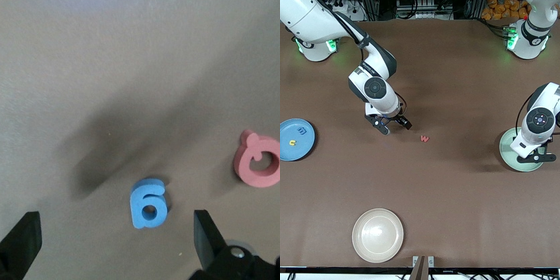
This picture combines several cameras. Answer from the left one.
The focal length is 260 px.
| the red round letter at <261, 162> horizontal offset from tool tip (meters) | 0.09 to the right |
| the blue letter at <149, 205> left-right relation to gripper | right |
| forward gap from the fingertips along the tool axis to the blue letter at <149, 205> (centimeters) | 1 |
